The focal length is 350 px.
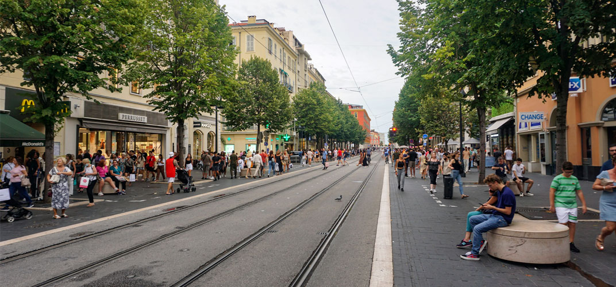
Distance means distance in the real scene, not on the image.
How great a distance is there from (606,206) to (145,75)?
18.8m

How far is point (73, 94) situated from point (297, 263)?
728 inches

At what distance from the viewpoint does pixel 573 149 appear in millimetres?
18609

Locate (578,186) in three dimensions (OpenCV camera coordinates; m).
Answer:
(4.75, 0.74, 6.05)

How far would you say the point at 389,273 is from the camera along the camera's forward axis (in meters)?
4.70

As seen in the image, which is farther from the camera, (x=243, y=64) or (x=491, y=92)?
(x=243, y=64)

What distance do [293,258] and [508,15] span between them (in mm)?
7752

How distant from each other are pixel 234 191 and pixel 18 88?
10.7m

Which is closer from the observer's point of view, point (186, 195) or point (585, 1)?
point (585, 1)

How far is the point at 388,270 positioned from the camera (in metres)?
4.82

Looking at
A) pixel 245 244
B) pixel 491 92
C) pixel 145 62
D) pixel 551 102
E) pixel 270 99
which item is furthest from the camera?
pixel 270 99

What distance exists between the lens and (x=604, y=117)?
55.3 feet

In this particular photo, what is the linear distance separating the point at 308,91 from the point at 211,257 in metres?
47.9

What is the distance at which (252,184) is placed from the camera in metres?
17.5

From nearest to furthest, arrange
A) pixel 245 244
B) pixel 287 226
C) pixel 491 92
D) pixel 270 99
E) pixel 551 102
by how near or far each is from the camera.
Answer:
pixel 245 244 → pixel 287 226 → pixel 491 92 → pixel 551 102 → pixel 270 99

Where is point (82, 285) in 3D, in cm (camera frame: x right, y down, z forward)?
(-288, 181, 441)

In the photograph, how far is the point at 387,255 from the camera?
554 cm

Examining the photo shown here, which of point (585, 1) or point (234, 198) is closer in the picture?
point (585, 1)

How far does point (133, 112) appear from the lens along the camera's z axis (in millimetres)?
22875

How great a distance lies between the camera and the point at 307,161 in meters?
38.5

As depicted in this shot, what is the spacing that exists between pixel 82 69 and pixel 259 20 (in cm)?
4252

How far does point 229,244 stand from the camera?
6.30 meters

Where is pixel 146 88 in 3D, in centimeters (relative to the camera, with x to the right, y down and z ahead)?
(-844, -288, 1803)
